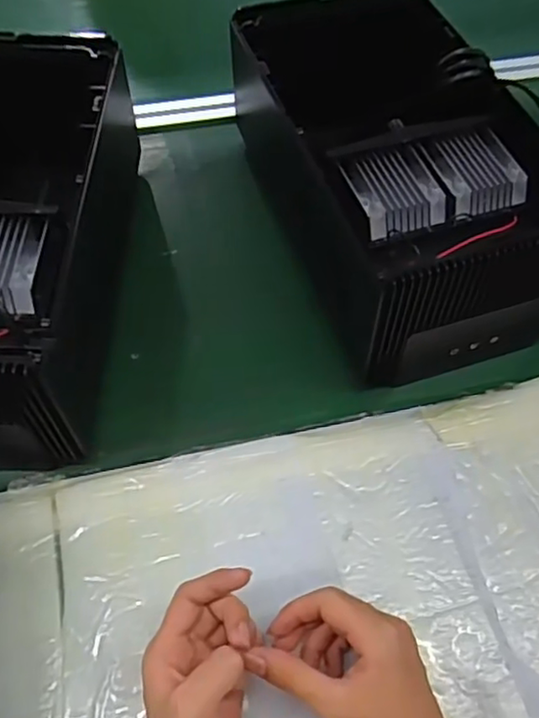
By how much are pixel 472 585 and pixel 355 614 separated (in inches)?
4.57

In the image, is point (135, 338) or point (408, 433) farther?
point (135, 338)

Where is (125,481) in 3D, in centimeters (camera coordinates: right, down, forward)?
(-10.6, 9.1, 46.8)

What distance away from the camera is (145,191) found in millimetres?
658

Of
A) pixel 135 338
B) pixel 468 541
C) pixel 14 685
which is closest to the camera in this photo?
pixel 14 685

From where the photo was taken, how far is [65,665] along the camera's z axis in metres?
0.403

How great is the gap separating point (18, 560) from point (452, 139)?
47.2 centimetres

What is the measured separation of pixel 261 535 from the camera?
44.8cm

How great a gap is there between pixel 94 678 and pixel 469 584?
258 mm

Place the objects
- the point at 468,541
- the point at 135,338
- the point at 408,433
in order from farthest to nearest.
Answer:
1. the point at 135,338
2. the point at 408,433
3. the point at 468,541

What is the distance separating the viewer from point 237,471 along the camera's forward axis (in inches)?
18.64

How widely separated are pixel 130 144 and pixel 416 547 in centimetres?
46.1

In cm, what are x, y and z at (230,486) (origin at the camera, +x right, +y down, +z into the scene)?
(-2.9, 9.5, 46.8)

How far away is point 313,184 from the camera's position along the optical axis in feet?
1.674

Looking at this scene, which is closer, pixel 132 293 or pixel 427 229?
pixel 427 229

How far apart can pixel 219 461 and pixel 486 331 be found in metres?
0.237

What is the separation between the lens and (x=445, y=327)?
491 mm

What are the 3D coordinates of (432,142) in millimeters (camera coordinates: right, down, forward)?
(136, -180, 530)

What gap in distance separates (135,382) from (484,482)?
296 millimetres

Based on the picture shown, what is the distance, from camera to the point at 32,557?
443 millimetres

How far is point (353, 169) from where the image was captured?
0.511 metres

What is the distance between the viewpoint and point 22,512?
0.461 meters

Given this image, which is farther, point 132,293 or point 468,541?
point 132,293
